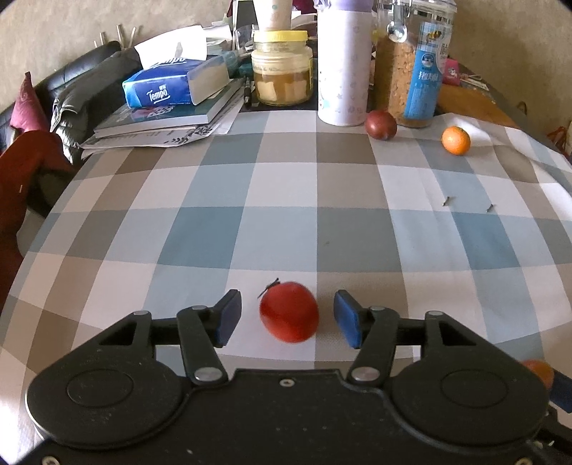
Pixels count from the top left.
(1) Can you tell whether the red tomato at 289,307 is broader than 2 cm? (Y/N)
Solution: Y
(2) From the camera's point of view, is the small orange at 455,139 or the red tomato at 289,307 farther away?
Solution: The small orange
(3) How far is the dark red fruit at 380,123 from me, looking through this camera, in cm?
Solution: 27.8 cm
